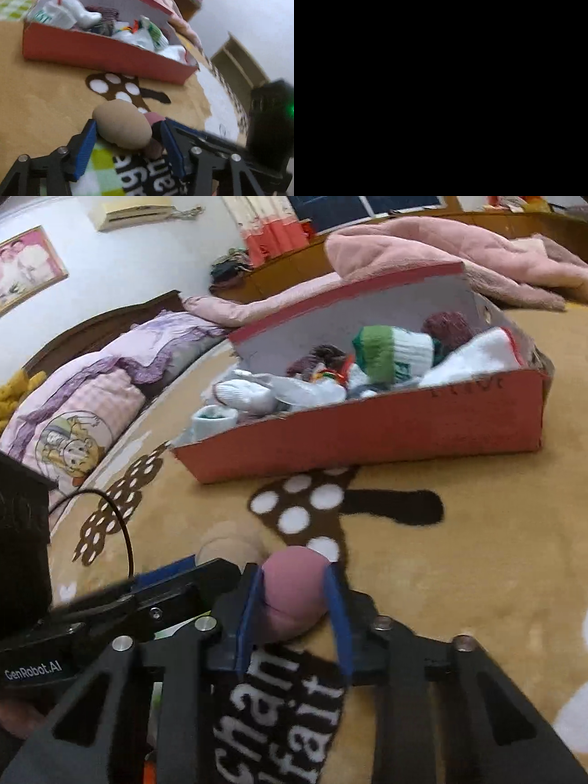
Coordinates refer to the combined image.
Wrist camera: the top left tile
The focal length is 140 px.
Of the wooden shelf near (237, 63) and the tan sock ball near (121, 127), which one is farther from the camera?
(a) the wooden shelf (b) the tan sock ball
Answer: a
What width must the gripper clear to close on the tan sock ball near (121, 127)?
(a) 0.039 m (b) 0.013 m (c) 0.019 m (d) 0.027 m
Answer: a
Camera-to-red cardboard box near (100, 51) range?
(a) 0.092 m (b) 0.057 m (c) 0.147 m (d) 0.236 m
Answer: c
Whats the length of the tan sock ball near (121, 127)
(a) 0.110 m (b) 0.056 m
Answer: b
